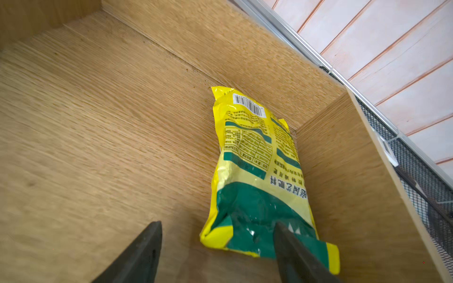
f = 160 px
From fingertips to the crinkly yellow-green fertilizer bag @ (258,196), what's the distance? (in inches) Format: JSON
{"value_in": 1.3}

